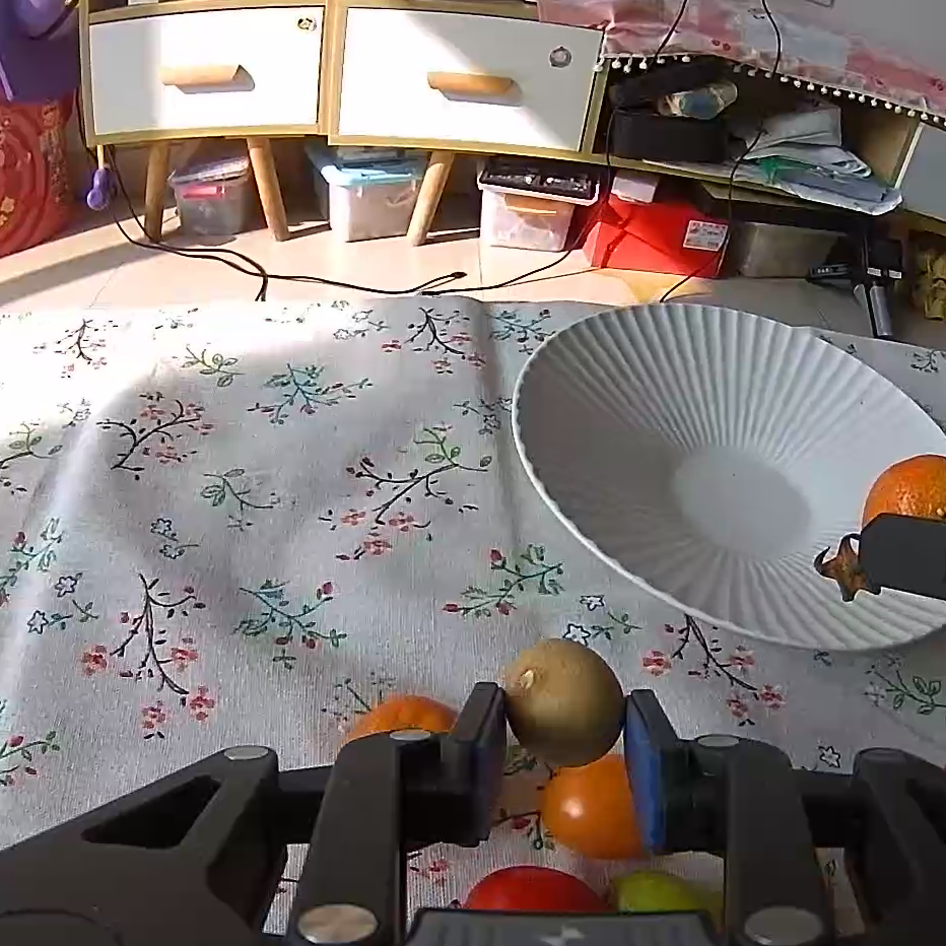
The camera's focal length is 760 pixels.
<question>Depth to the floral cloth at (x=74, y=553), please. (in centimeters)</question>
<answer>24.7 centimeters or so.</answer>
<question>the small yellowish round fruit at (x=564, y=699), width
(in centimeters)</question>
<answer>Close to 2.6 centimeters.</answer>
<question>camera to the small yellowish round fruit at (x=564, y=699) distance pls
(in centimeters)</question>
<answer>About 14.3 centimeters from the camera.</answer>
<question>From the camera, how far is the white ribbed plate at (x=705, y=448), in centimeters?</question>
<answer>Approximately 35.0 centimeters.</answer>
